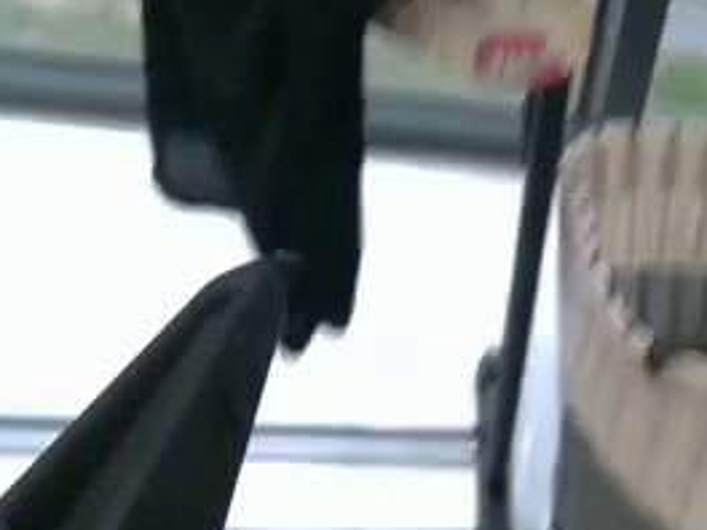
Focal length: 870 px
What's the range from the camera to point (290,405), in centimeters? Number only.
113.8
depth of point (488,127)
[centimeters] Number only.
159.0
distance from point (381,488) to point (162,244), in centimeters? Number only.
56.2
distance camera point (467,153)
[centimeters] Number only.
159.0
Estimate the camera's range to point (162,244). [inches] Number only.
55.0
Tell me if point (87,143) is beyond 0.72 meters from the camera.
yes
